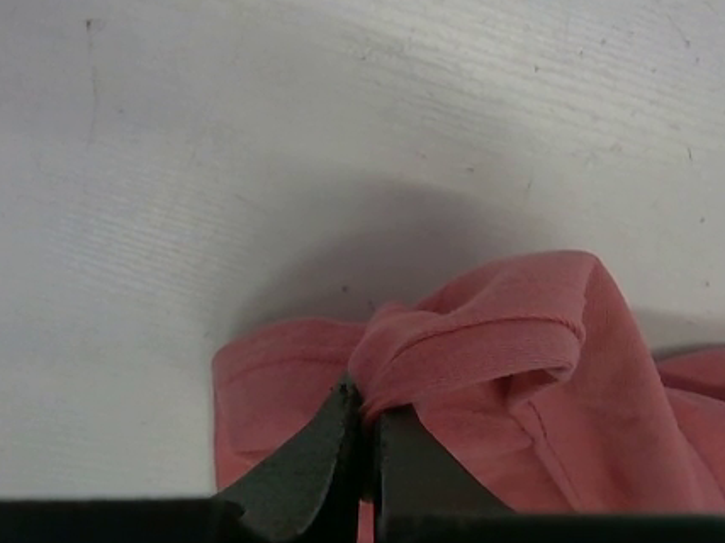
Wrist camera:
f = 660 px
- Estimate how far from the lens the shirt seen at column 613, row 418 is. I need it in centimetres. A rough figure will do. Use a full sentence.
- Measured from the camera, the shirt seen at column 613, row 418 is 21cm away.
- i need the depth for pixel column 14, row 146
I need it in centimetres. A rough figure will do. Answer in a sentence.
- The distance between the camera and pixel column 14, row 146 comes out to 23cm.
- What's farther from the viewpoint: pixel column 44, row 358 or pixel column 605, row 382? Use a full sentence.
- Of pixel column 44, row 358 and pixel column 605, row 382, the more remote from the camera is pixel column 44, row 358.
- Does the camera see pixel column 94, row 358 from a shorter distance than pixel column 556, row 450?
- no
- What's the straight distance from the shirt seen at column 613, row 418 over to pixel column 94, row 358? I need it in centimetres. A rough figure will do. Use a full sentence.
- Measured in 3D, the distance from the shirt seen at column 613, row 418 to pixel column 94, row 358 is 19cm.
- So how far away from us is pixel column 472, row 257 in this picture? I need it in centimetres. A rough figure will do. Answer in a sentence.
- The distance between the camera and pixel column 472, row 257 comes out to 25cm.
